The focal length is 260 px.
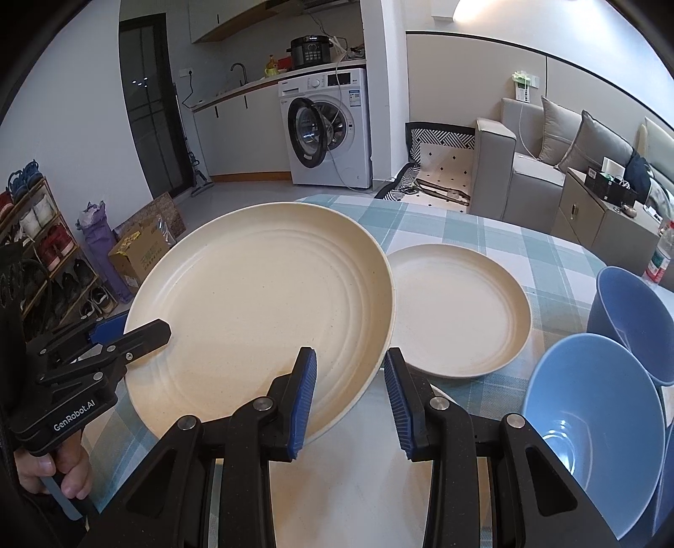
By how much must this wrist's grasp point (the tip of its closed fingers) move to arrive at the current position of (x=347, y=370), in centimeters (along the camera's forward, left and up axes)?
(0.6, 0.2, -0.6)

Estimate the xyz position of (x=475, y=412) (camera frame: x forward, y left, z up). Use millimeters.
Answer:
(192, -112, -107)

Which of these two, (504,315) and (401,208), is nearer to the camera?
(504,315)

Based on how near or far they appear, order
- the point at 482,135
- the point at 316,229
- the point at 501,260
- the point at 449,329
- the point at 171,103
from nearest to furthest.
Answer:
the point at 316,229 → the point at 449,329 → the point at 501,260 → the point at 482,135 → the point at 171,103

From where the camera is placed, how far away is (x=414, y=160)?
182.6 cm

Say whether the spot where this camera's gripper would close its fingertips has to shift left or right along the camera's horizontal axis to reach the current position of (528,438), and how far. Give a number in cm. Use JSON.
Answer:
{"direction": "right", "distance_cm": 5.2}

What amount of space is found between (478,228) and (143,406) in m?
0.49

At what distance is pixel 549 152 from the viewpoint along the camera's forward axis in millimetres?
1068

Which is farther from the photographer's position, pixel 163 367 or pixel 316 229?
pixel 316 229

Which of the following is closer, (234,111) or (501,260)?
(501,260)

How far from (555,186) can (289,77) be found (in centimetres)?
174.7

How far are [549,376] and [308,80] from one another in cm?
177.0

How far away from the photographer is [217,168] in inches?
84.28

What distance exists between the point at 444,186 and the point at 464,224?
144.2 cm

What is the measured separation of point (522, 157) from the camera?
115.1 cm

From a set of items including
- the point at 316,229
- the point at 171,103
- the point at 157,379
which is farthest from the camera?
the point at 171,103

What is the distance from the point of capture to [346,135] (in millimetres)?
1392

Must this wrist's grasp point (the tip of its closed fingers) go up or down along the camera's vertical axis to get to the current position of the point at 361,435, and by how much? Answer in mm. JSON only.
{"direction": "down", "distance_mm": 80}

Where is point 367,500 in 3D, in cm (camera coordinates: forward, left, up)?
(14.6, -1.3, -15.7)

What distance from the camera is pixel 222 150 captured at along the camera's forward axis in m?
1.96

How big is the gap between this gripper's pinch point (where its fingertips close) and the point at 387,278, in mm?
52

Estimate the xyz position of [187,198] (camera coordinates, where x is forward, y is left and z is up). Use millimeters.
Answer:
(2095, 1621, 927)

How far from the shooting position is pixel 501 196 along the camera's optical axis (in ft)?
3.53

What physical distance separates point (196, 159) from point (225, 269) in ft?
8.71

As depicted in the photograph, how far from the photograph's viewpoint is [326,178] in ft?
5.47

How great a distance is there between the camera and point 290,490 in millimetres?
154

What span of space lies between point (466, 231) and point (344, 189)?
1435mm
